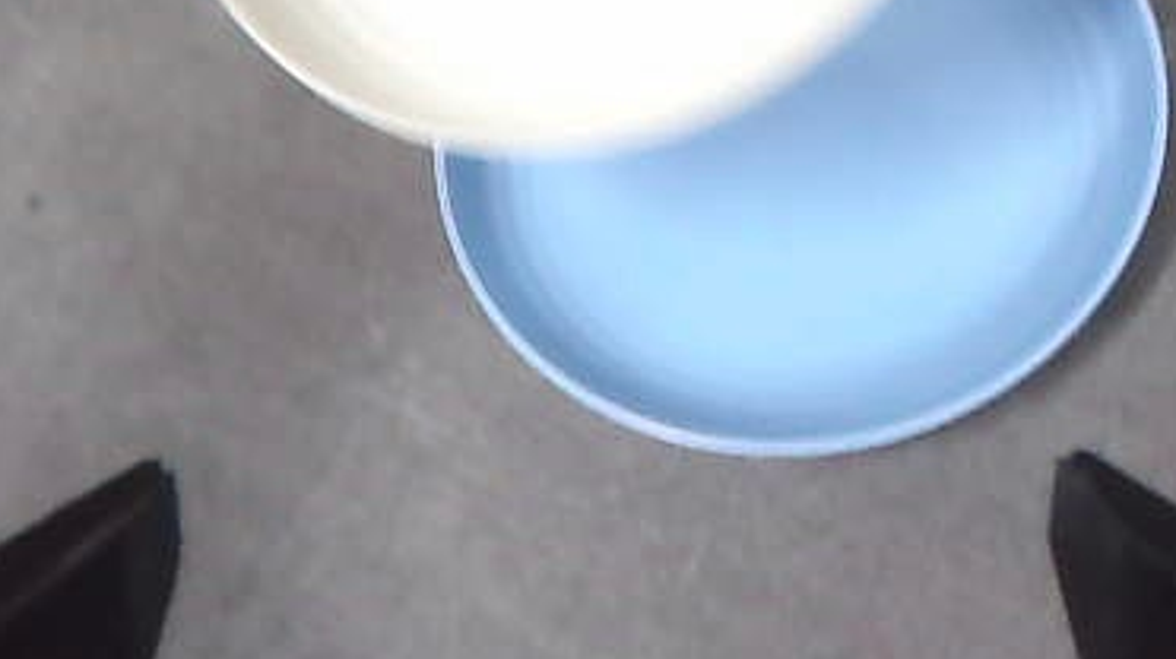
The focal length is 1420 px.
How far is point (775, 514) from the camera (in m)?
0.368
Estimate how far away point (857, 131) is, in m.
0.408
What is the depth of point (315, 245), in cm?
43.2
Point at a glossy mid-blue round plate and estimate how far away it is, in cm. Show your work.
Location: (844, 236)
Edge pixels: (543, 376), (1157, 27)
Size in pixels = √((1157 − 543)² + (376 − 27)²) = 706 px
True size ≈ 18.7 cm
Distance = focal length × true size ÷ size in pixels = 1420 × 18.7 ÷ 706 = 37.6 cm
